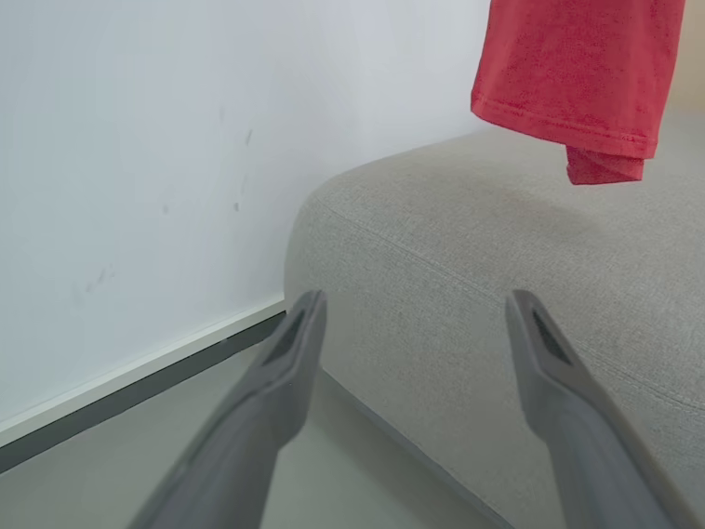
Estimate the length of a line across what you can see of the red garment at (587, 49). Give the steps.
Actual span ≈ 14.7 cm
Edge pixels: (487, 28), (672, 67)
Span in the image = √((672 - 487)² + (67 - 28)²) = 189 px
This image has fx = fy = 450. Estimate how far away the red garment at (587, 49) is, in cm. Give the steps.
Depth = focal length × actual span / span in the image = 450 × 14.7 / 189 = 35.0 cm
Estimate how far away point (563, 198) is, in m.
0.539
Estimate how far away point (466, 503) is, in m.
0.585
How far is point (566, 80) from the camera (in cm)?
35.1
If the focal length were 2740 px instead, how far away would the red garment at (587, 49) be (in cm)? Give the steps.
Depth = focal length × actual span / span in the image = 2740 × 14.7 / 189 = 213.1 cm
